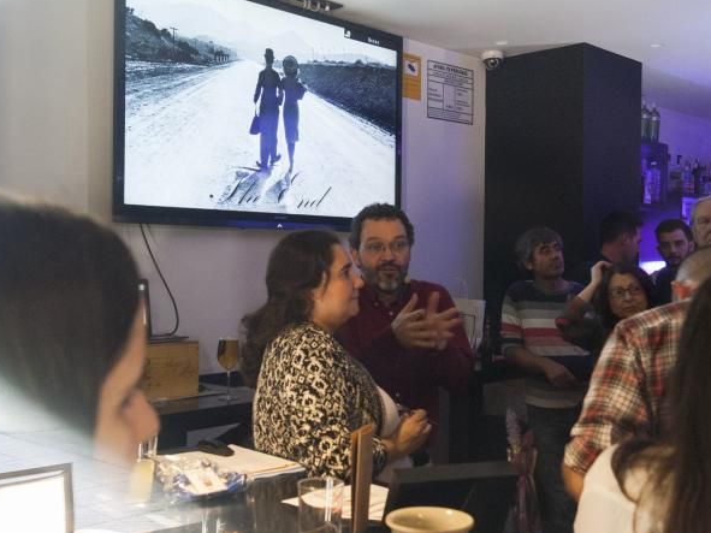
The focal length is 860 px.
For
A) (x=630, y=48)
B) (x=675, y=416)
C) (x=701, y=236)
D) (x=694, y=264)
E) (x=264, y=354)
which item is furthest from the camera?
(x=630, y=48)

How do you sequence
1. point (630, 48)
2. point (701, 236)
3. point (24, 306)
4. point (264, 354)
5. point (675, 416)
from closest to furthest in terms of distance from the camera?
1. point (24, 306)
2. point (675, 416)
3. point (264, 354)
4. point (701, 236)
5. point (630, 48)

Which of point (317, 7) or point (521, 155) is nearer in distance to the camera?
point (317, 7)

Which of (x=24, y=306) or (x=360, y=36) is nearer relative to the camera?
(x=24, y=306)

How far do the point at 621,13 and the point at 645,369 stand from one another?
2776 millimetres

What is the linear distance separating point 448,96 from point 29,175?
470 centimetres

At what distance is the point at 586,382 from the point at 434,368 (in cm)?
99

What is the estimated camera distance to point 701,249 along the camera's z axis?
1.61 metres

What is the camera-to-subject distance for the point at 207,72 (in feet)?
10.4

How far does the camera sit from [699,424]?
118 centimetres

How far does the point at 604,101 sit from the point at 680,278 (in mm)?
3452

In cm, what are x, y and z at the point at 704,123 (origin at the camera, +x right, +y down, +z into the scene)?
(293, -120, 714)

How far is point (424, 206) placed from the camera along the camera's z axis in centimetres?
466

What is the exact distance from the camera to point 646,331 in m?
1.78

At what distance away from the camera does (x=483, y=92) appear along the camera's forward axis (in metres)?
5.05

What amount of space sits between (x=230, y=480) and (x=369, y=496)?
312 millimetres

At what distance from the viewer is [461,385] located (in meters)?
2.63

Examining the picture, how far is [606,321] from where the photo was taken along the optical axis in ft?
9.44

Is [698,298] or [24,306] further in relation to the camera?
[698,298]

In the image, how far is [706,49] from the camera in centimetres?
478

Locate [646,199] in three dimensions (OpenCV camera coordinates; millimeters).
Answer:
(2042, -473, 5974)

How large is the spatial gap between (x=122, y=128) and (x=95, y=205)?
5.87 feet

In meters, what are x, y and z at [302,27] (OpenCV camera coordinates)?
(-0.23, -1.03, 3.70)
